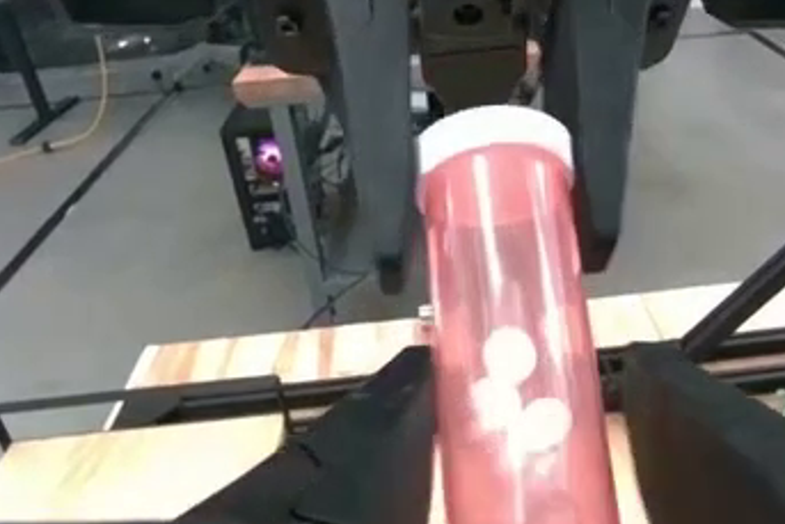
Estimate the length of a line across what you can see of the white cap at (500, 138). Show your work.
True size ≈ 2.3 cm
Edge pixels: (420, 142), (569, 135)
Size in pixels = √((569 − 420)² + (142 − 135)²) = 149 px
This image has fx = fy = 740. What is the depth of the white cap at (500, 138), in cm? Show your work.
Depth = focal length × true size ÷ size in pixels = 740 × 2.3 ÷ 149 = 11.4 cm
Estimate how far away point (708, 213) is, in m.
2.858
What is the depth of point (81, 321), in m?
2.603
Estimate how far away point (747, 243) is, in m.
2.644
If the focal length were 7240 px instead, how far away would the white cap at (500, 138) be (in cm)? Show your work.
Depth = focal length × true size ÷ size in pixels = 7240 × 2.3 ÷ 149 = 111.8 cm
